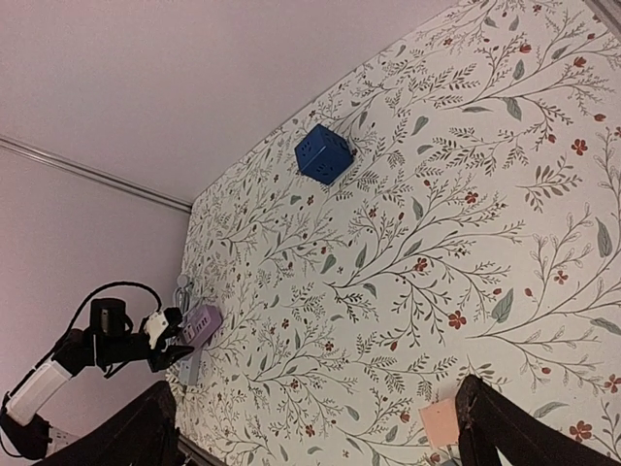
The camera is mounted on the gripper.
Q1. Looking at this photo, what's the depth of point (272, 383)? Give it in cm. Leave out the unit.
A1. 47.9

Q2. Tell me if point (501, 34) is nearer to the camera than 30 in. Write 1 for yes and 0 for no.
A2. 1

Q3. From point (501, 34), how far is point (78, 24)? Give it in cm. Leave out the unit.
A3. 68.8

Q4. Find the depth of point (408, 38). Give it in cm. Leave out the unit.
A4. 45.9

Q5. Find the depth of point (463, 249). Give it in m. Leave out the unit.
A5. 0.311

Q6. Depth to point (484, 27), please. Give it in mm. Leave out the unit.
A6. 347

